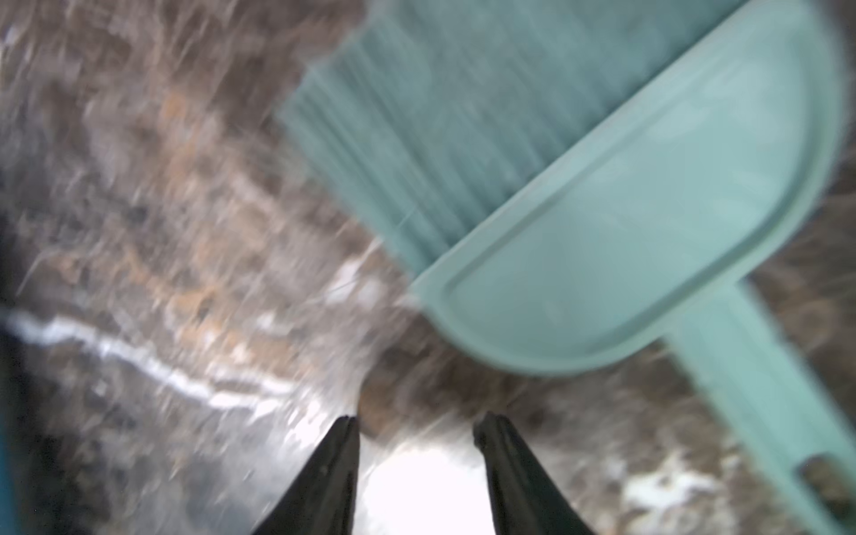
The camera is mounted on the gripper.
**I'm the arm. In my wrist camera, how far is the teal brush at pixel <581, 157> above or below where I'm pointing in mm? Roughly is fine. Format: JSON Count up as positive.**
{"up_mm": 73}

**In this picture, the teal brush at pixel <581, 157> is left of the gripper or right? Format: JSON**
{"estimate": "right"}

